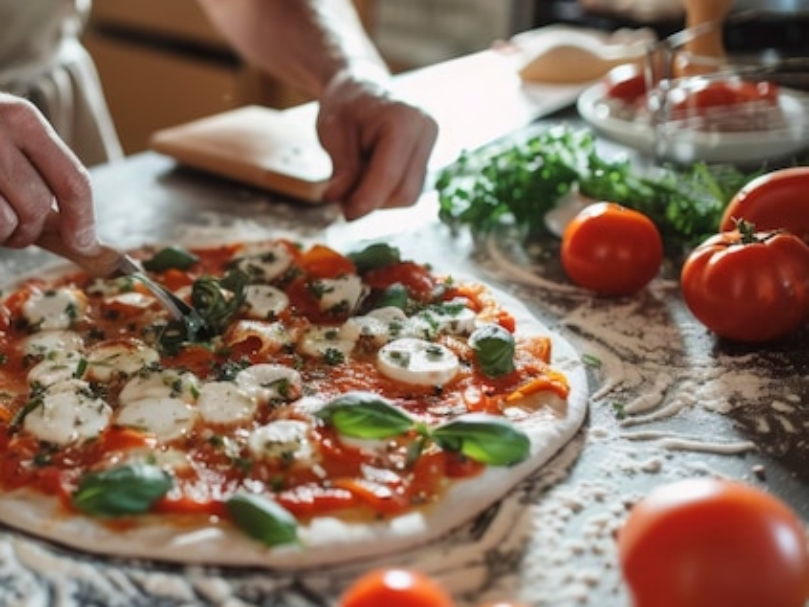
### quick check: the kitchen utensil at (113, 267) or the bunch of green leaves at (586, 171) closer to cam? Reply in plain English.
Closer: the kitchen utensil

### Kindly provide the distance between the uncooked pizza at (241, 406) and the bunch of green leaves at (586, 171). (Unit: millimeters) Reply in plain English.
~354 millimeters

